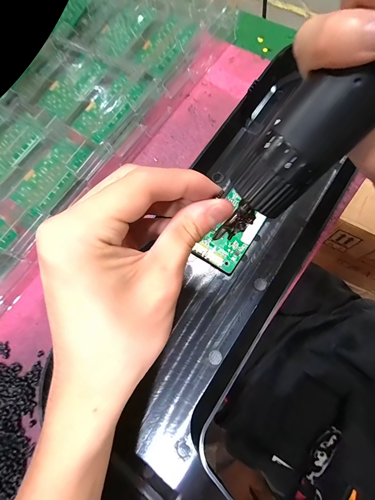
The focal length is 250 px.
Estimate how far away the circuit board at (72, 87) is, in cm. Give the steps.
Edges: (95, 57), (49, 113)
Actual span ≈ 9.2 cm
Apparent span = sqrt((95 - 49)^2 + (113 - 57)^2) = 72 px
Depth = focal length * actual span / apparent span = 250 * 9.2 / 72 = 31.9 cm
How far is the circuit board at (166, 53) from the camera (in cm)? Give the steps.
Edges: (193, 24), (144, 81)
Actual span ≈ 9.9 cm
Apparent span = sqrt((193 - 144)^2 + (81 - 24)^2) = 75 px
Depth = focal length * actual span / apparent span = 250 * 9.9 / 75 = 33.0 cm
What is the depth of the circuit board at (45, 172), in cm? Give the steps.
Edges: (78, 144), (24, 210)
Actual span ≈ 9.6 cm
Apparent span = sqrt((78 - 24)^2 + (210 - 144)^2) = 85 px
Depth = focal length * actual span / apparent span = 250 * 9.6 / 85 = 28.2 cm
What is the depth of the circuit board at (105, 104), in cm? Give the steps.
Edges: (141, 78), (95, 143)
Actual span ≈ 9.6 cm
Apparent span = sqrt((141 - 95)^2 + (143 - 78)^2) = 80 px
Depth = focal length * actual span / apparent span = 250 * 9.6 / 80 = 30.0 cm
